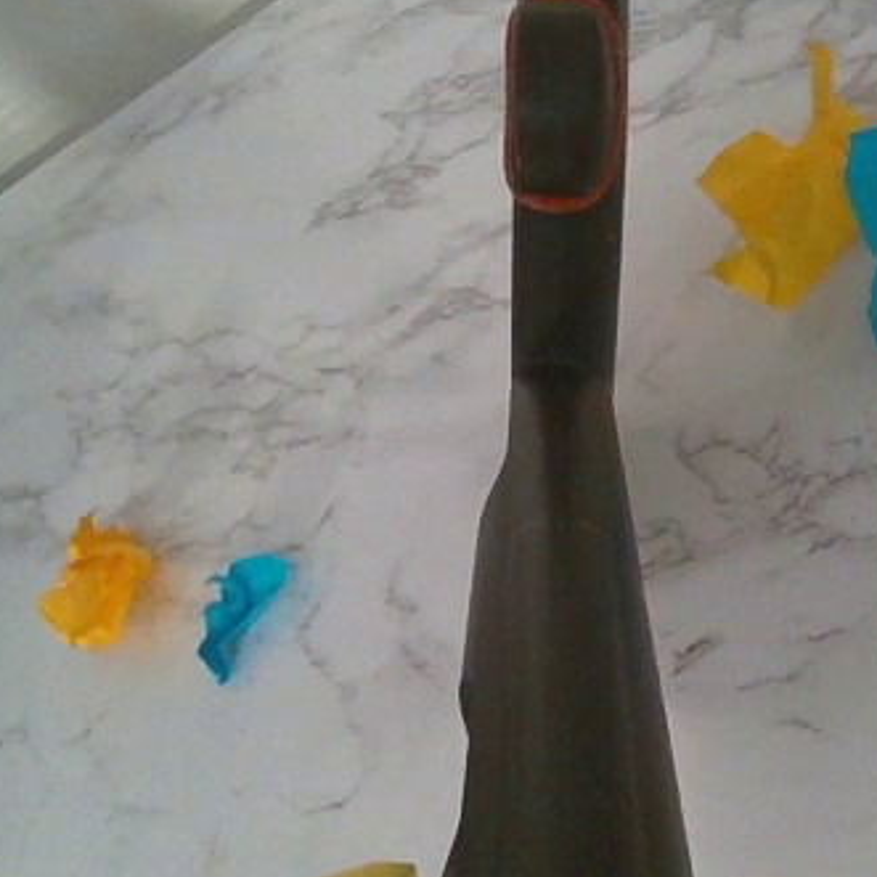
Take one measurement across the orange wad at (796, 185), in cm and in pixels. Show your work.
Real span ≈ 5.8 cm
Edges: (719, 276), (856, 115)
Apparent span = sqrt((856 - 719)^2 + (276 - 115)^2) = 211 px
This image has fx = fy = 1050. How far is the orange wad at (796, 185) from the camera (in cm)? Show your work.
Distance = focal length * real span / apparent span = 1050 * 5.8 / 211 = 28.9 cm
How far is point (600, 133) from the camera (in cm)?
14.8
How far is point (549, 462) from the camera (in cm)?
13.8
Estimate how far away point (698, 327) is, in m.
0.299
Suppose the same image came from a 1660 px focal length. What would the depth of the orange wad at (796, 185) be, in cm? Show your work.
Distance = focal length * real span / apparent span = 1660 * 5.8 / 211 = 45.6 cm
